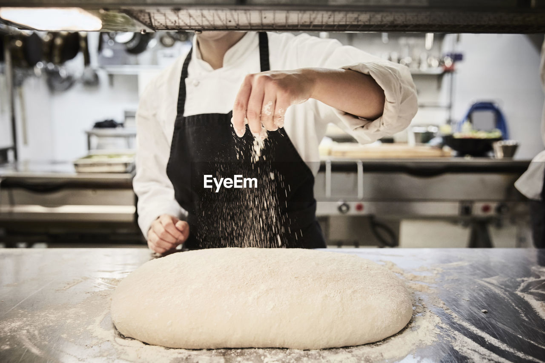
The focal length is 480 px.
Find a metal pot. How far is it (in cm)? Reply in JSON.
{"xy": [422, 134], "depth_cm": 235.7}
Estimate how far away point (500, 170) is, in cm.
203.7
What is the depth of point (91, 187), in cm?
204.4
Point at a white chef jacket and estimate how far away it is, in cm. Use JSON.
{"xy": [225, 95], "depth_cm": 119.0}
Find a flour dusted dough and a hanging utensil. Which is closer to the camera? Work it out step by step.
Flour dusted dough: at (260, 300), depth ≈ 88.2 cm
Hanging utensil: at (87, 68), depth ≈ 342.5 cm
Depths: 88.2 < 342.5
Closer: flour dusted dough
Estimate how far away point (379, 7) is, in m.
0.887
